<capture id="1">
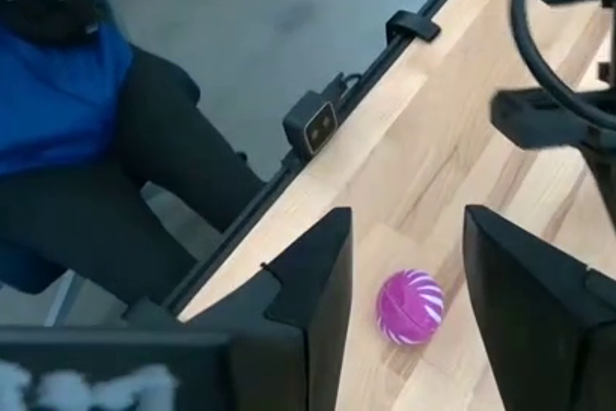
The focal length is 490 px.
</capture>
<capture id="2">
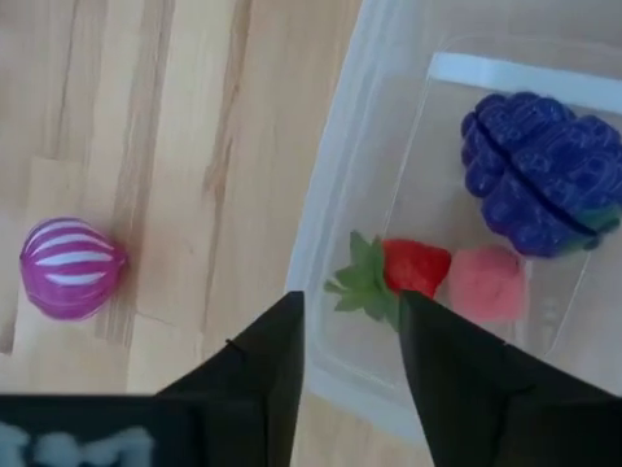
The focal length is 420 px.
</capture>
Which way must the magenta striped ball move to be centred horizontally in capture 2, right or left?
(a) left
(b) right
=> (b)
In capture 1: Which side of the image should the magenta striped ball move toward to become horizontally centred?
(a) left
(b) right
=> (a)
